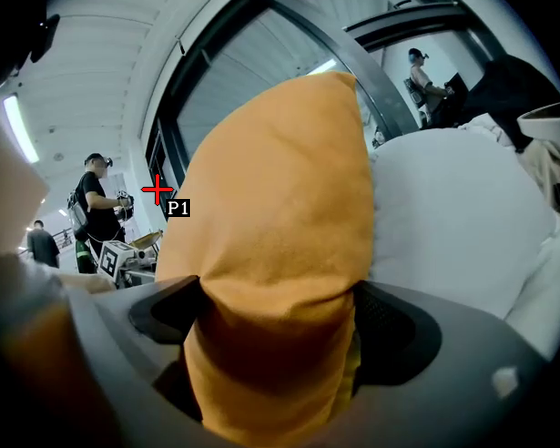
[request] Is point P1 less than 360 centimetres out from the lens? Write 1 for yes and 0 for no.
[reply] 1
